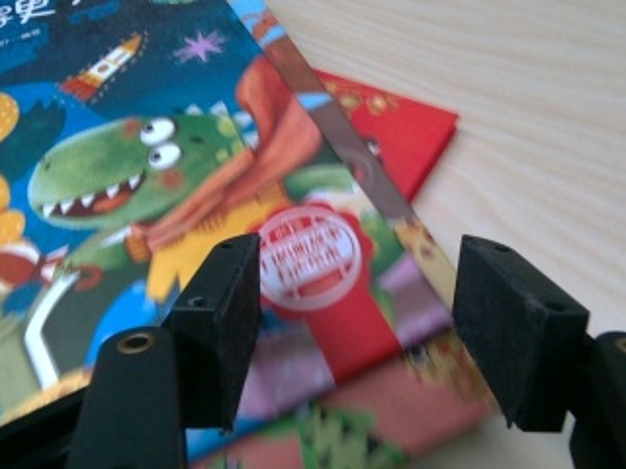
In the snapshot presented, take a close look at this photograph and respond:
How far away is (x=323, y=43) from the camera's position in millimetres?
230

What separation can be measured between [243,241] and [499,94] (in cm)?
15.9

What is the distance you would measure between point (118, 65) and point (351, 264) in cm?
14.6

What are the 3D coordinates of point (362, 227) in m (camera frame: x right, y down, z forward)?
(0.013, -0.002, 0.113)

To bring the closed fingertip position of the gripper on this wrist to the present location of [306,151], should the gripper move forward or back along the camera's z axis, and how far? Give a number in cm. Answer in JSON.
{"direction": "forward", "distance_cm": 2.7}

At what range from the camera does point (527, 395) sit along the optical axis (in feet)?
0.227

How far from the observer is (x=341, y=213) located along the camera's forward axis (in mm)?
117

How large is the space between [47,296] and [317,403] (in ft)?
0.243

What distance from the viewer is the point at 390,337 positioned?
0.307 feet

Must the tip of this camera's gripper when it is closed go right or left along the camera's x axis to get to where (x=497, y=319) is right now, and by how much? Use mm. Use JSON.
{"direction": "right", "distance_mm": 25}

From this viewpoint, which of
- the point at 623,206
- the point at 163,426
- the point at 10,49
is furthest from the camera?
the point at 10,49

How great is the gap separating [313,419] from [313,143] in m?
0.085

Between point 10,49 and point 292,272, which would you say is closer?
point 292,272

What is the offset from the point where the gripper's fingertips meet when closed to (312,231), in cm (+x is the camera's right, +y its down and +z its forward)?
(-1.0, -0.9, 0.2)

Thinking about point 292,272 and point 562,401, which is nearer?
point 562,401

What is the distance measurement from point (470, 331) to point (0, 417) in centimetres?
10.4

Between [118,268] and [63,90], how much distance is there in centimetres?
10.7

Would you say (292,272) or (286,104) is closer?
(292,272)

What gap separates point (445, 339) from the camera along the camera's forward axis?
3.73 inches

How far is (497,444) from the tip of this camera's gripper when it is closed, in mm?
69

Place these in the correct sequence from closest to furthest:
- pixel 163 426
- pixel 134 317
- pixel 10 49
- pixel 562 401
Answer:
pixel 163 426 → pixel 562 401 → pixel 134 317 → pixel 10 49

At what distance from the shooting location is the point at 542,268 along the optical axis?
148mm

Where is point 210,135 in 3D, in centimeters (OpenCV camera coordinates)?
(-3.6, -3.5, 15.1)

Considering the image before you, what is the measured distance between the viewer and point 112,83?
17.6 cm

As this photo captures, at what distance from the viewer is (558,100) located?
189 mm

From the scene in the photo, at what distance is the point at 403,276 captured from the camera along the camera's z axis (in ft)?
0.328

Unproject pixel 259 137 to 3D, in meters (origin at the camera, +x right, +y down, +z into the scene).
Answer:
(-0.018, -0.033, 0.147)
